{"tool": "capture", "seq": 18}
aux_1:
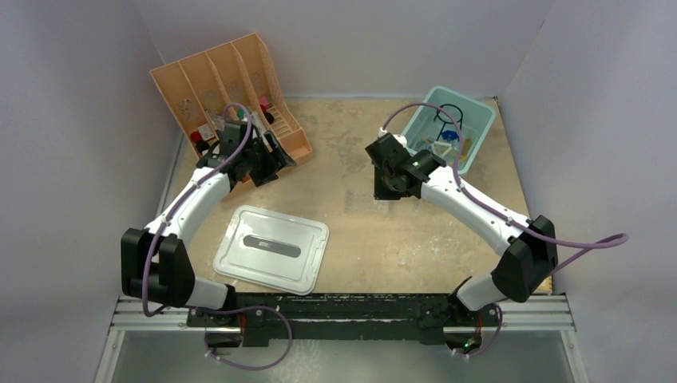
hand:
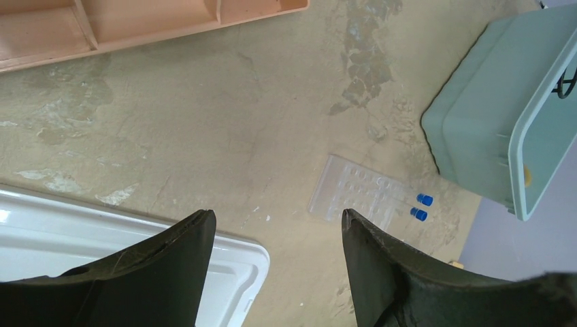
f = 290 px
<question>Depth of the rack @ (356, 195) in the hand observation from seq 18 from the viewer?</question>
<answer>41.9 centimeters</answer>
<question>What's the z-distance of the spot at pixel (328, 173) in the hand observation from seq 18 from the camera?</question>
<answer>37.3 centimeters</answer>
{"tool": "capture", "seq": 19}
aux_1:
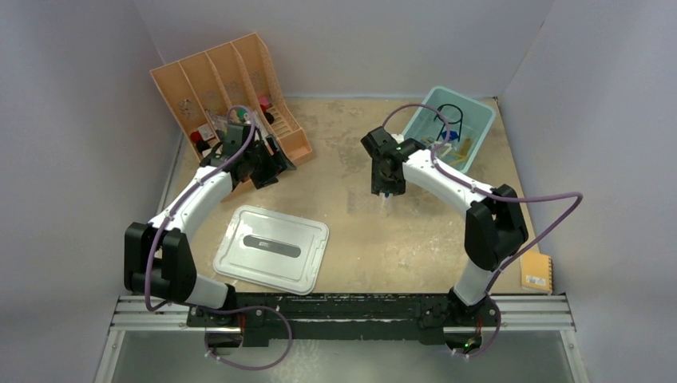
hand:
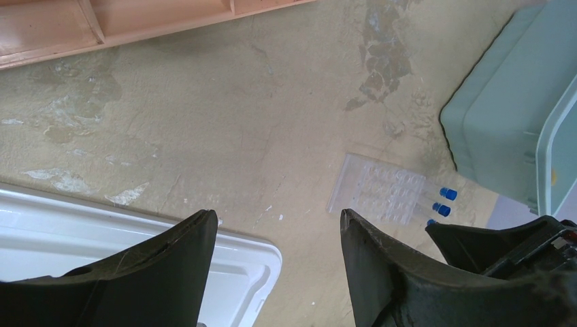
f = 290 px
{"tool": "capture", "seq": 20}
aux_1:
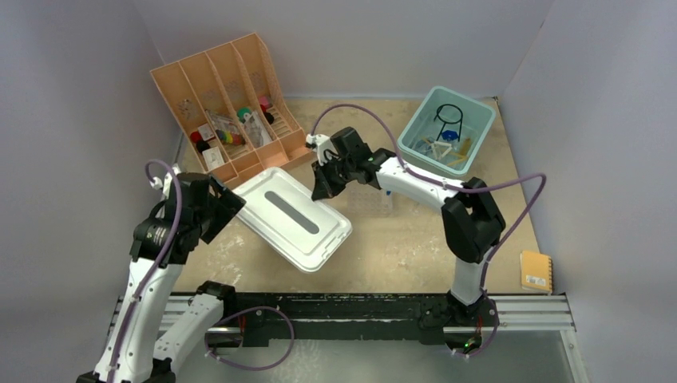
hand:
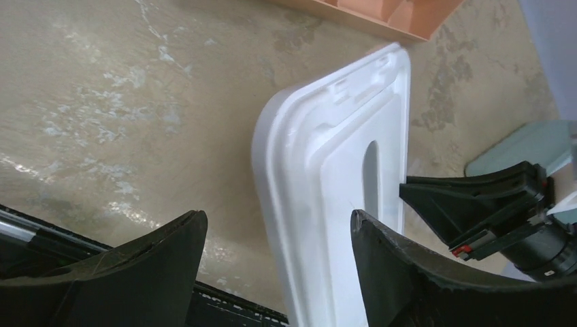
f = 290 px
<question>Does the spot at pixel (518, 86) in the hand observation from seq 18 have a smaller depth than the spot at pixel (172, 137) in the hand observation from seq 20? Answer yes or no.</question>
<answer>no</answer>
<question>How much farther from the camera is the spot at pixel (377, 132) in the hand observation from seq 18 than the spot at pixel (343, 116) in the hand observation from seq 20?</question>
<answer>22.7 centimeters</answer>
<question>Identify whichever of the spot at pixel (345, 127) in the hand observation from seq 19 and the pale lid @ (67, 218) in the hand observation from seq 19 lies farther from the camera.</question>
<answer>the spot at pixel (345, 127) in the hand observation from seq 19</answer>
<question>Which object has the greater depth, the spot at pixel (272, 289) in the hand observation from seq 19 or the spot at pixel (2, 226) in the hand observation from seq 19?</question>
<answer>the spot at pixel (272, 289) in the hand observation from seq 19</answer>
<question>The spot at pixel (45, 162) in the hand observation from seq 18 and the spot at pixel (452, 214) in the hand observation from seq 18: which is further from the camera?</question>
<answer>the spot at pixel (452, 214) in the hand observation from seq 18</answer>
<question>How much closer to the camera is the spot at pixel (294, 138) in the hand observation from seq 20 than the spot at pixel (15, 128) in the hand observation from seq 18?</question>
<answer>4.7 centimeters</answer>
